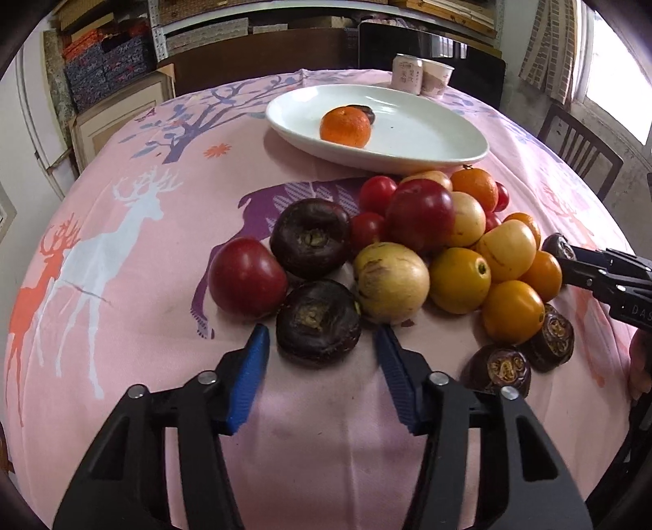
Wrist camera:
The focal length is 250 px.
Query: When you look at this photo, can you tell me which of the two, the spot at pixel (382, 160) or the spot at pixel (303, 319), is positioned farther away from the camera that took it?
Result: the spot at pixel (382, 160)
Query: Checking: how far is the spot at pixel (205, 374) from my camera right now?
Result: approx. 8 centimeters
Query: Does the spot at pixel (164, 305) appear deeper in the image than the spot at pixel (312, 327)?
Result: yes
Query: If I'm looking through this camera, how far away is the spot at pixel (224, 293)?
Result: approx. 11 centimeters
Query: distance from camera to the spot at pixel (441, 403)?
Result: approx. 6 centimeters
